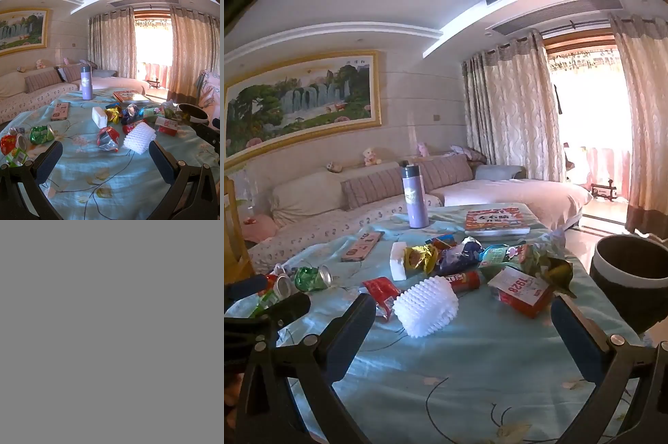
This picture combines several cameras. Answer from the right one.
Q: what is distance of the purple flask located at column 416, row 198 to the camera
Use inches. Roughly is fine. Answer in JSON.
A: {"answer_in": 25}
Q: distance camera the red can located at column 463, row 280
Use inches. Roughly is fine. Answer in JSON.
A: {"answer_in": 13}
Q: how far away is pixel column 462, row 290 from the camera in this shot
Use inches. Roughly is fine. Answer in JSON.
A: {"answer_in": 13}
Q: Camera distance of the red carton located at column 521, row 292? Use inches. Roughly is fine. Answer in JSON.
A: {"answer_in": 10}
